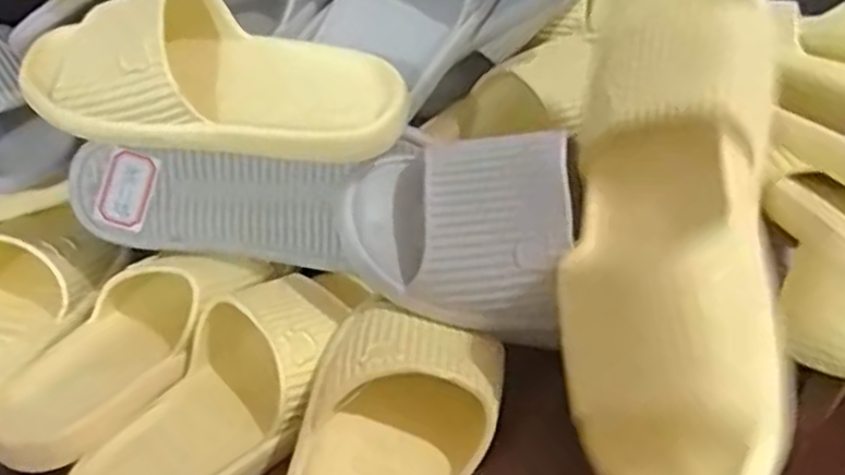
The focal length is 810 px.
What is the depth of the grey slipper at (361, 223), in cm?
54.0
